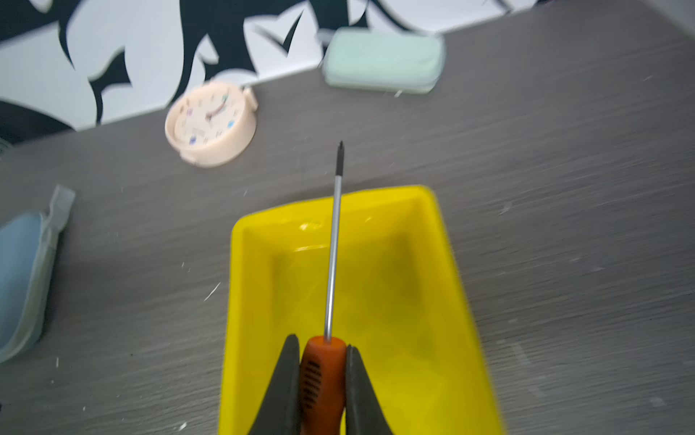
Operator: Would the round cream clock survive a crop that discards the right half of the image?
Robot: Yes.
Operator: Does moving the round cream clock to the image centre require decreasing its x-coordinate?
Robot: No.
